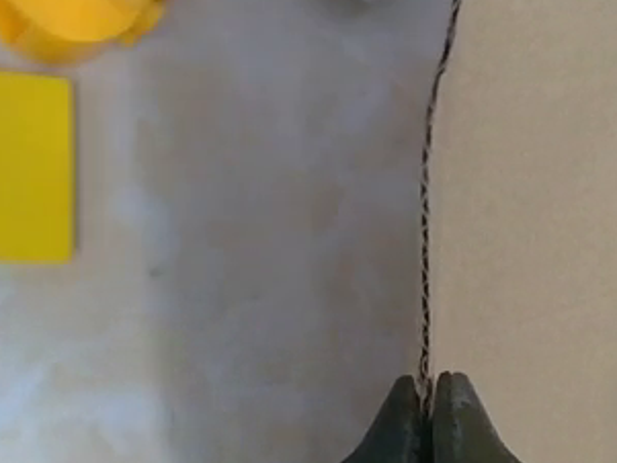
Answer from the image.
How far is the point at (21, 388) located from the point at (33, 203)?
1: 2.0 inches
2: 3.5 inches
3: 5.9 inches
1
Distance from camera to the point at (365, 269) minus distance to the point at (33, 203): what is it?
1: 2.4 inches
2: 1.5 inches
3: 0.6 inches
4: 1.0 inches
1
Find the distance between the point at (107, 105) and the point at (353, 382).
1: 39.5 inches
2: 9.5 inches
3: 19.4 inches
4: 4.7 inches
4
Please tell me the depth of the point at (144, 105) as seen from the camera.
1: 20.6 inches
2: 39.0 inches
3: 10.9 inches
3
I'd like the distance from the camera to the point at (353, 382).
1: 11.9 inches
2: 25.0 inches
1
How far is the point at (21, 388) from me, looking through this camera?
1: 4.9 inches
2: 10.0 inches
2
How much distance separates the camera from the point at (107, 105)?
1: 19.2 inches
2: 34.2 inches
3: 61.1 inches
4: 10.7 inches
4
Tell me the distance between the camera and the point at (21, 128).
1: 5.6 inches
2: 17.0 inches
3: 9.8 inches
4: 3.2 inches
3
